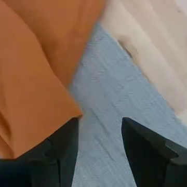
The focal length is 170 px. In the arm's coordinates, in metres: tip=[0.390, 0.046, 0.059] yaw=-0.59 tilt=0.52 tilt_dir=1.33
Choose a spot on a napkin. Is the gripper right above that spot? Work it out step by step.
Napkin: at (21, 78)
Where the gripper would land: (106, 120)
Error right in the picture ~ -0.080 m
Error up in the picture ~ 0.040 m
Picture right, in the arm's axes = (cos(yaw), sin(yaw)) = (cos(-0.59), sin(-0.59)) = (0.831, -0.556)
Picture up, in the arm's axes = (-sin(yaw), cos(yaw)) = (0.556, 0.831)
Move = error right * picture right + error up * picture up = -0.080 * (0.831, -0.556) + 0.040 * (0.556, 0.831) = (-0.044, 0.078) m
Target = tip + move = (0.390, 0.046) + (-0.044, 0.078) = (0.346, 0.124) m
Length of the move = sqrt((-0.044)**2 + 0.078**2) = 0.090 m
Lined up (within 0.02 m)? 0.090 >= 0.02, so no
